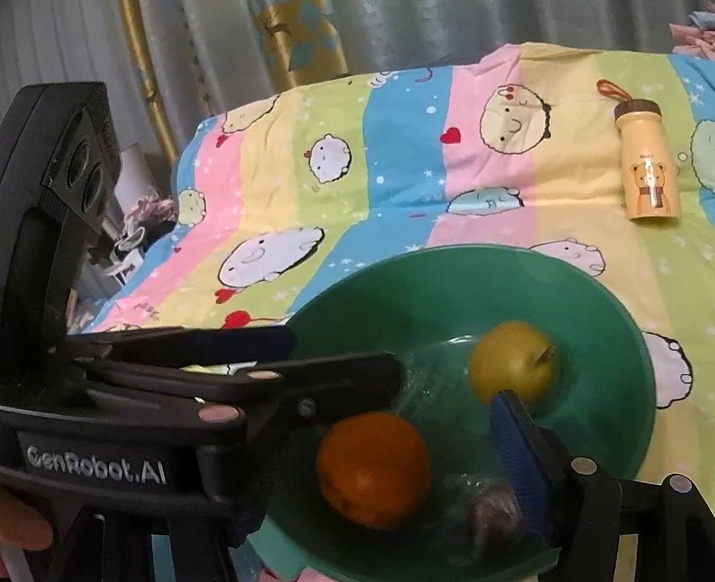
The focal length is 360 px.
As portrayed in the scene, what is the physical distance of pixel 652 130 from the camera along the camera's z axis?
0.855 ft

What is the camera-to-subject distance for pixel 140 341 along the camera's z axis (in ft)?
0.411

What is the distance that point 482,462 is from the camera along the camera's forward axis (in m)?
0.177

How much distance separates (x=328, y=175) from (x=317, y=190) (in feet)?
0.100

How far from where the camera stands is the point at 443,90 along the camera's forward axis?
0.429 m

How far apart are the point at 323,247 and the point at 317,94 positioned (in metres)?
0.272

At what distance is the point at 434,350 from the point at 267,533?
17.1cm

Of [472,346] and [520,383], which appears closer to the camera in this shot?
[520,383]

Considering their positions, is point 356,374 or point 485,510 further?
point 485,510

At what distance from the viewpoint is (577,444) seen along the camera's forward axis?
0.158 meters

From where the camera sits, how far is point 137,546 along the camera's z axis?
52mm

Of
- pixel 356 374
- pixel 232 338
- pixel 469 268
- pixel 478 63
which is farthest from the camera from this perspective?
pixel 478 63

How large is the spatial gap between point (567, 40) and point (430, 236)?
725 mm

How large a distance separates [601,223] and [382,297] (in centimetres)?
27.7

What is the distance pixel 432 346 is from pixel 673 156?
1.151ft

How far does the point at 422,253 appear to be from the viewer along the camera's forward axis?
0.238 metres

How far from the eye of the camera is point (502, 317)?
22.8cm

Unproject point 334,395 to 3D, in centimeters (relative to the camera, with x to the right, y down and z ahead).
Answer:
(-0.6, 2.8, 9.2)

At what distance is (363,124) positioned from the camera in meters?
0.477

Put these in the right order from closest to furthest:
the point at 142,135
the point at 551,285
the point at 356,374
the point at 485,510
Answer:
the point at 356,374 < the point at 485,510 < the point at 551,285 < the point at 142,135

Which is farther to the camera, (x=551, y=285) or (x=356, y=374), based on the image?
(x=551, y=285)

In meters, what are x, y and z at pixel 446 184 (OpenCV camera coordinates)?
(0.118, -0.145, 0.459)

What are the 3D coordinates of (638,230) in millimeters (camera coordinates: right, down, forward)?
(301, -69, 294)
